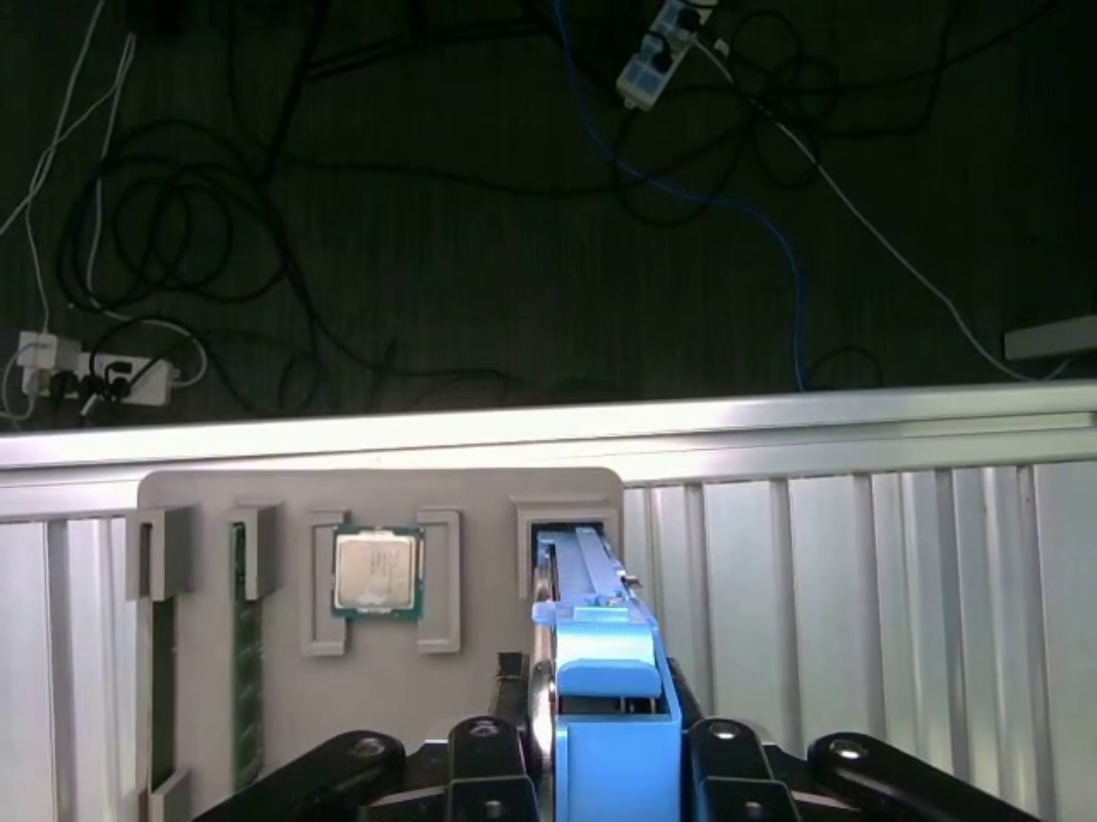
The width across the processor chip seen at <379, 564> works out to 4cm.
